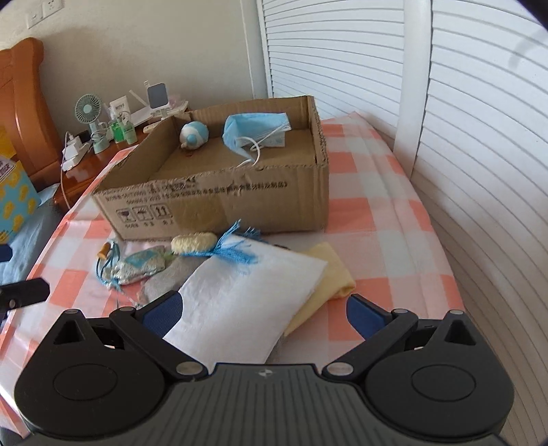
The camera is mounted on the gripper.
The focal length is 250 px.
What's the range from the camera to the yellow cloth near <329, 274>? 7.5 inches.
What's the range from the camera to the blue tassel near <233, 252>? 8.6 inches.
What's the range from the camera to the wooden nightstand near <86, 161>? 26.4 inches.
What's the range from the camera to the patterned drawstring pouch near <140, 266>? 8.8 inches.
What's the range from the camera to the open cardboard box near <240, 209>? 9.3 inches.
What's the range from the camera to pixel <57, 197>? 22.1 inches.
Seen from the camera, which is farther off, the small blue-and-white ball near <194, 135> or the white cloth near <240, 302>? The small blue-and-white ball.
farther from camera: pixel <451, 166> than the blue face mask near <255, 132>? No.
